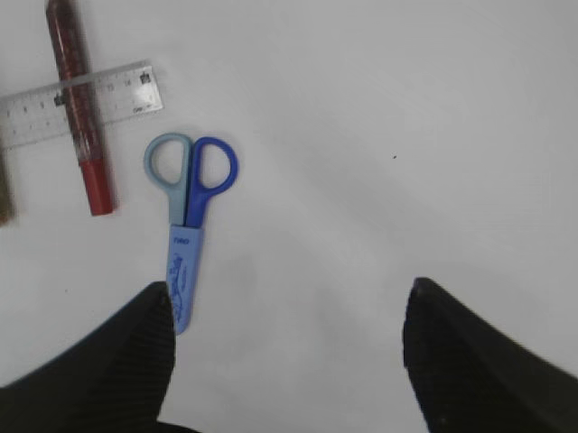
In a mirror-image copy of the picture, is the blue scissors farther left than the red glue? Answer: yes
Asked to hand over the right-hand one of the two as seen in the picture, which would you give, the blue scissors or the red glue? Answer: the blue scissors
